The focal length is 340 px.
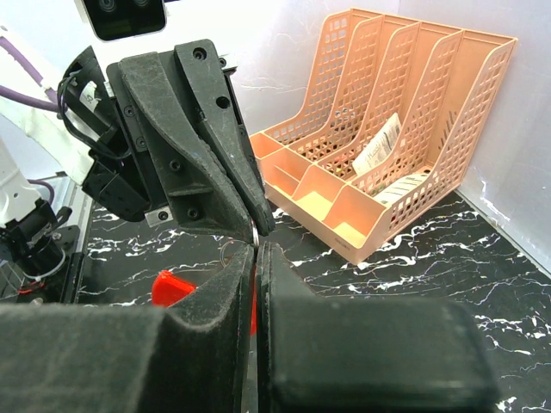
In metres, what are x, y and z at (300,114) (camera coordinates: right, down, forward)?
(0.054, -0.209, 0.738)

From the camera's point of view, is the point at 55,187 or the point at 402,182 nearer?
the point at 402,182

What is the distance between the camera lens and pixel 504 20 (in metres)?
0.526

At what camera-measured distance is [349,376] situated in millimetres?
30

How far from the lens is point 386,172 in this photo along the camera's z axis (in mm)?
637

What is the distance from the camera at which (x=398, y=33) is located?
572 mm

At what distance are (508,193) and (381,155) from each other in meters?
0.228

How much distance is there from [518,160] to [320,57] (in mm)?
406

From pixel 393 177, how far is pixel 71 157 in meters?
0.552

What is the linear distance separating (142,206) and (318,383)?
0.967ft

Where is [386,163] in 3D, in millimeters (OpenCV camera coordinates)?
(200, -85, 614)

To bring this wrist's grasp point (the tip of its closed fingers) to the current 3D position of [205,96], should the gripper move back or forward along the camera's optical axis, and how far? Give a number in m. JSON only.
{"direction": "forward", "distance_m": 0.031}

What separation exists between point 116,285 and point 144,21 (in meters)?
0.453

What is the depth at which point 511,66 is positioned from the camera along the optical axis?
1.736ft

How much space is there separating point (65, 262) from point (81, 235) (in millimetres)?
75

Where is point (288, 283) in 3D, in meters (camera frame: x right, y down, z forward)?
(0.004, 0.021, 0.094)

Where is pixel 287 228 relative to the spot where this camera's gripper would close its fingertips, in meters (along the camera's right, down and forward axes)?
(0.030, 0.017, 0.465)

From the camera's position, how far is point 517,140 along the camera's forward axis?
54.8cm

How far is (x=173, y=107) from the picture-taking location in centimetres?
17.5

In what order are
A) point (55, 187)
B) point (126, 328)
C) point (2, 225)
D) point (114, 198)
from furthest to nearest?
point (55, 187) → point (2, 225) → point (114, 198) → point (126, 328)

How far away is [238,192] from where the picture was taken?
0.513ft

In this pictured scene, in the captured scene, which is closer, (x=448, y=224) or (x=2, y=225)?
(x=2, y=225)

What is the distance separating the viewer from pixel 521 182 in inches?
21.89

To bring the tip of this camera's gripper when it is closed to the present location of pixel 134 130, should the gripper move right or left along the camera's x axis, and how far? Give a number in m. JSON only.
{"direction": "left", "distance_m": 0.072}

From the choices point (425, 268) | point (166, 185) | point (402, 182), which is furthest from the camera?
point (402, 182)

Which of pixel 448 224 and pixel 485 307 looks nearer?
pixel 485 307

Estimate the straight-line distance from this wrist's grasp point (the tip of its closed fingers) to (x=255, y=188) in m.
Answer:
0.026
